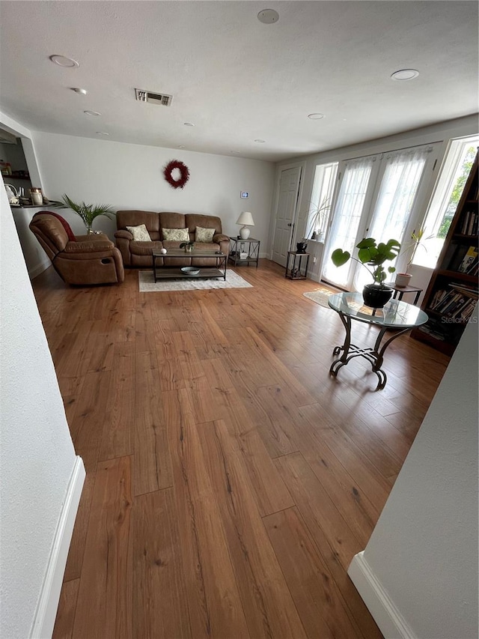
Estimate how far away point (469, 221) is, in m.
2.47
